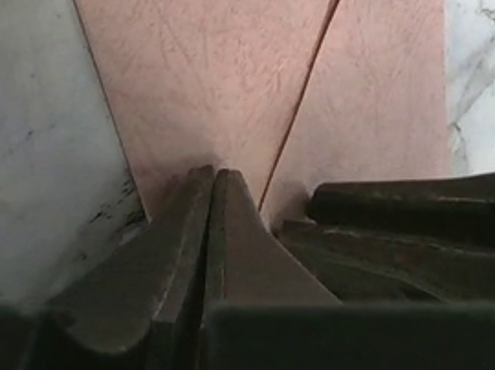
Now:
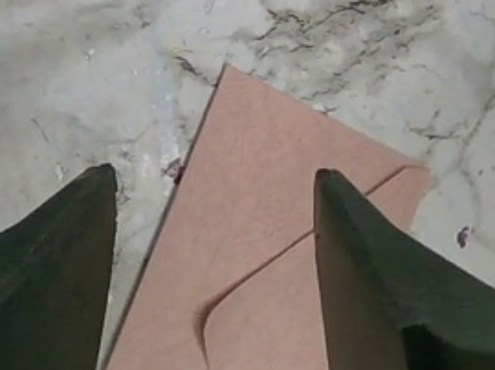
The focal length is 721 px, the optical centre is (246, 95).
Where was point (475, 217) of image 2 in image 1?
out of view
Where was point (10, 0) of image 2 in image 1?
out of view
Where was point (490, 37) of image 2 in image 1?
out of view
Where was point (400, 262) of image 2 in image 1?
on the gripper
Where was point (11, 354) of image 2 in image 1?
on the gripper
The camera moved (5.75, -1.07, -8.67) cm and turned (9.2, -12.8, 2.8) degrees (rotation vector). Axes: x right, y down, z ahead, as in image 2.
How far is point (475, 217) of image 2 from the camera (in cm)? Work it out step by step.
In image 1: out of view, so can't triangulate
Depth by eye ≈ 32.7 cm
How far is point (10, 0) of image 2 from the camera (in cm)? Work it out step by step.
In image 1: out of view, so can't triangulate
Depth by eye ≈ 20.3 cm
